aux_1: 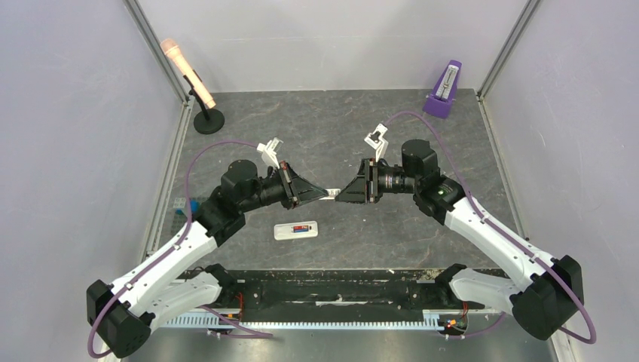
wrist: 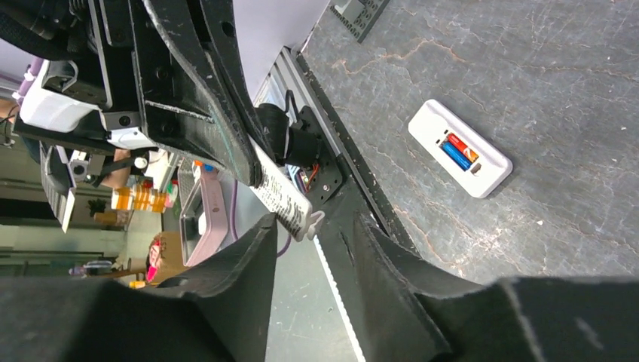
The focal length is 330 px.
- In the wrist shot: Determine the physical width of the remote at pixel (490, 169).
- about 4.9cm
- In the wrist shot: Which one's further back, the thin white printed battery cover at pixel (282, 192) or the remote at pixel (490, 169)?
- the remote
